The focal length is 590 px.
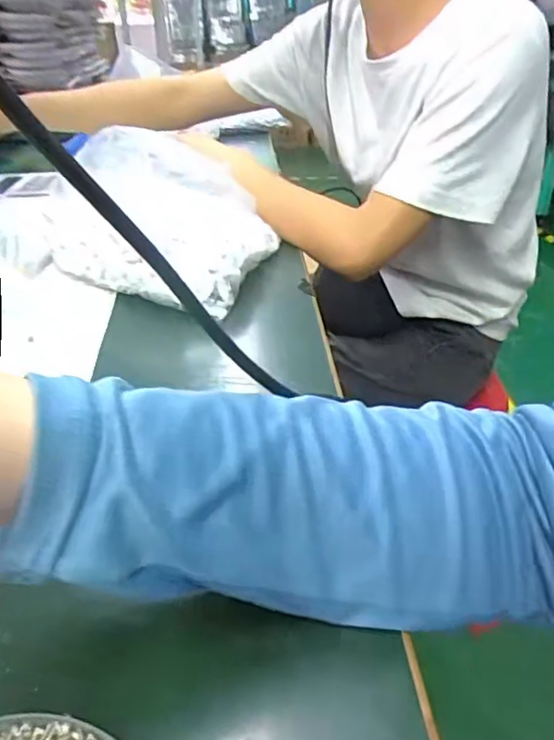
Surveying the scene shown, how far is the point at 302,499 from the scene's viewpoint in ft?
0.774

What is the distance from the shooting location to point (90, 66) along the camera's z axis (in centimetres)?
147.4

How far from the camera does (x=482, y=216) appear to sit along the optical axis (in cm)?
67.0

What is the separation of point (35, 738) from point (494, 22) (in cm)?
66.5

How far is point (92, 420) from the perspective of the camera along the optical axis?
0.640ft

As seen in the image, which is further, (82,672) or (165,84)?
(165,84)

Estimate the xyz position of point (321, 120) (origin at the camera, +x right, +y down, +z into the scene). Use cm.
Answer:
(6.7, -37.5, 87.9)

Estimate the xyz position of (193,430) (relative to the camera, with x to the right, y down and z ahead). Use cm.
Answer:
(-3.2, 2.3, 22.0)

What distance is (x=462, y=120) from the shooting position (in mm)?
603

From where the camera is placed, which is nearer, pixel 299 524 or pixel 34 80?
pixel 299 524

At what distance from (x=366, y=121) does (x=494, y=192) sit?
0.202 metres

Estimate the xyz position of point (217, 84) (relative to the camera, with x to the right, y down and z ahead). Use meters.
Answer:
(-0.081, -0.390, 0.802)

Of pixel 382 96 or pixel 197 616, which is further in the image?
pixel 382 96

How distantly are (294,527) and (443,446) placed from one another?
78mm

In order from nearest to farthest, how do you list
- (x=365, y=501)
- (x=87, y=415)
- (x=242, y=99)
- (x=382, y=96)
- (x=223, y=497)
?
(x=87, y=415)
(x=223, y=497)
(x=365, y=501)
(x=382, y=96)
(x=242, y=99)

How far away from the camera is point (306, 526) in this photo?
237mm

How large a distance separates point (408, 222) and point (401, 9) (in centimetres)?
25.8

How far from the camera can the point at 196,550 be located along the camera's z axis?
22.1cm

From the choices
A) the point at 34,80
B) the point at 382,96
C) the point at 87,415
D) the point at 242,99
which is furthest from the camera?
the point at 34,80

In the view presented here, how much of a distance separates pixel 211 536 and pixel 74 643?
0.092 meters

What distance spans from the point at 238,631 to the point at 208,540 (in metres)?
0.067

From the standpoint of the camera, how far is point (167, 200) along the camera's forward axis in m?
0.586

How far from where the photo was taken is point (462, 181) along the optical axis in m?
0.647
